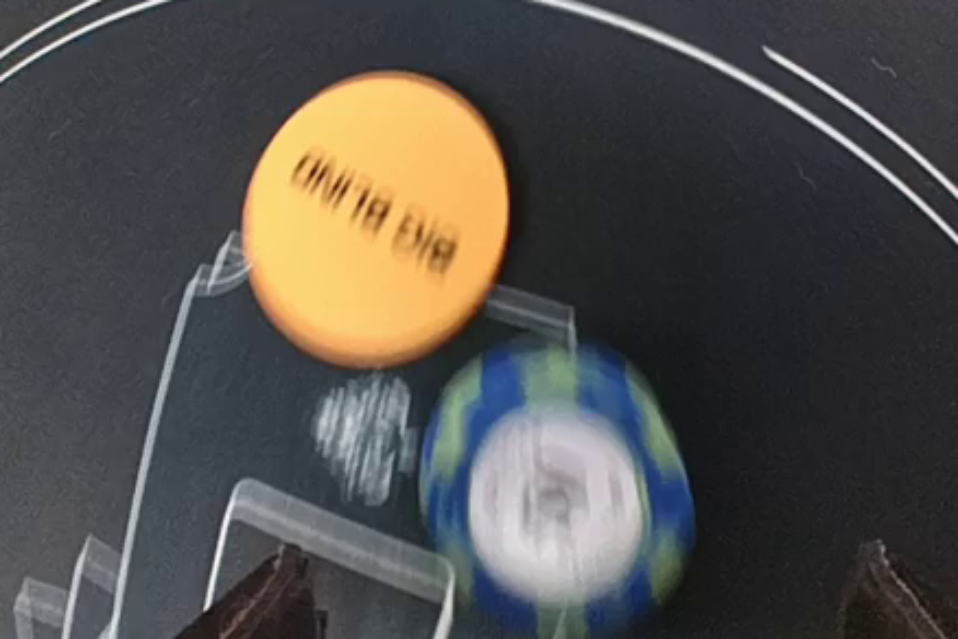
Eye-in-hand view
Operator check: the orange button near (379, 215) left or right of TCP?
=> Left.
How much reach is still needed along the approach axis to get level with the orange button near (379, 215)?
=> 0.06 m.
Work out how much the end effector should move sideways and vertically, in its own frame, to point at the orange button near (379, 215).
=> 0.04 m left, 0.03 m up.
